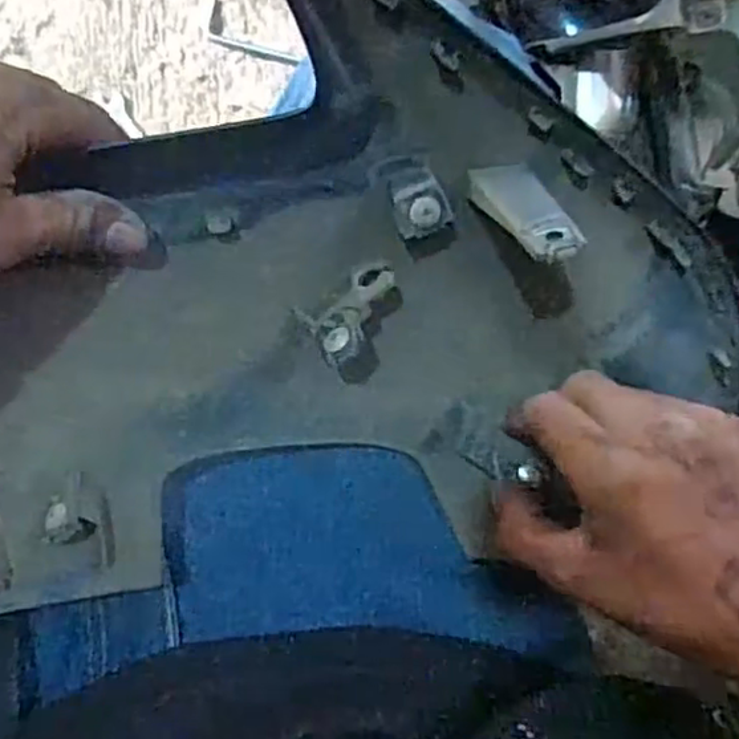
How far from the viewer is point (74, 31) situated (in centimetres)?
61.1

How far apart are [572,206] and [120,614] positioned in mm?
245

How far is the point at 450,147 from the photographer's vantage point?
29.9 cm

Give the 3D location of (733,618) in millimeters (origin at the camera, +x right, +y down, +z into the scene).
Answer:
(121, 84, 285)

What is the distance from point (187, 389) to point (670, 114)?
462 mm

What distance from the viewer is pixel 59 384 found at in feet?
1.024

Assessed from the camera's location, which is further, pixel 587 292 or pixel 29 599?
pixel 587 292

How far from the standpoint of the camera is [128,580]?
1.032ft

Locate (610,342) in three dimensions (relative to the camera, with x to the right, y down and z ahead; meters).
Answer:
(0.100, -0.011, 0.353)

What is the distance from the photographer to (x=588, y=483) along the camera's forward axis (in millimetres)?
296

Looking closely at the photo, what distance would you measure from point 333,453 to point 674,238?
17.0 cm

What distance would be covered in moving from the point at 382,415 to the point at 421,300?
0.188 feet

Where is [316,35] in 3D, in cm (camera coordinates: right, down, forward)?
(-1.8, -10.6, 25.9)

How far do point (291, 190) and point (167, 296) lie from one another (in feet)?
0.211

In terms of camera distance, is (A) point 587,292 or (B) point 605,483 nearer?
(B) point 605,483

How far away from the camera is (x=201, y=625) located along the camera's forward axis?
0.332 meters

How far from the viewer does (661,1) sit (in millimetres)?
522

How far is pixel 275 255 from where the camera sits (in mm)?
318

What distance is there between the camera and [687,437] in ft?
0.947

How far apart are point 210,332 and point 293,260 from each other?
0.147ft
